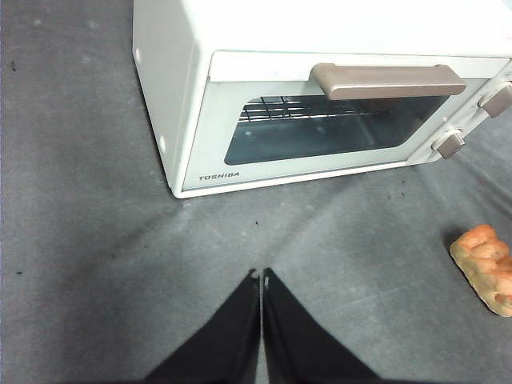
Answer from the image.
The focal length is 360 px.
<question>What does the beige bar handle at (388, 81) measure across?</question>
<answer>The true width of the beige bar handle at (388, 81) is 2.5 centimetres.</answer>
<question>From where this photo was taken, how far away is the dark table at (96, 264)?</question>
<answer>The dark table at (96, 264) appears at a camera distance of 32.1 centimetres.</answer>
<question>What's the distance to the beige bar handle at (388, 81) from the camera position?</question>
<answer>From the viewpoint of this photo, the beige bar handle at (388, 81) is 26.7 centimetres away.</answer>
